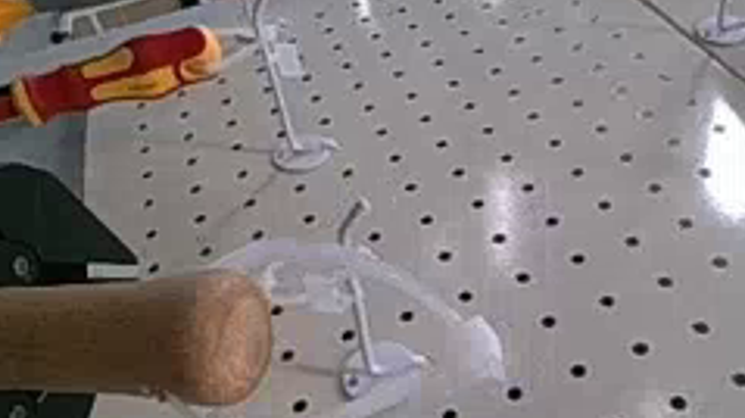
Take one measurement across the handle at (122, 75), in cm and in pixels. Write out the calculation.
Physical size ~ 10.1 cm
Opposite edges: (20, 110), (218, 44)
Apparent size = sqrt((218 - 20)**2 + (110 - 44)**2) = 209 px
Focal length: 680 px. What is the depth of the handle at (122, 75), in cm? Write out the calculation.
Distance from the camera = focal length * physical size / apparent size = 680 * 10.1 / 209 = 32.9 cm
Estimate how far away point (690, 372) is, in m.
0.277
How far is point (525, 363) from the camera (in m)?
0.290
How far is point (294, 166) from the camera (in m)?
0.396
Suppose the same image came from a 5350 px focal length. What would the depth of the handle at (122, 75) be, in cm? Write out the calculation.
Distance from the camera = focal length * physical size / apparent size = 5350 * 10.1 / 209 = 258.5 cm
